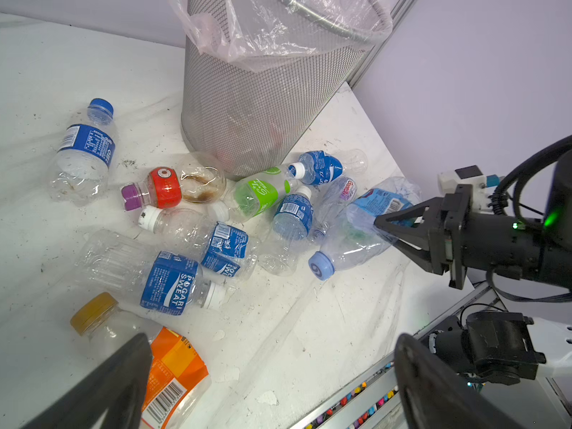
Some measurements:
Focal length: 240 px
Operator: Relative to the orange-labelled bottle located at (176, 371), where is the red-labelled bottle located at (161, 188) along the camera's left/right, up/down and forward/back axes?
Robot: 1.9 in to the left; 7.6 in up; 2.6 in forward
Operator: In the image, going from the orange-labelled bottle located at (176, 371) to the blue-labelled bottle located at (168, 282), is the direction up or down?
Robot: Up
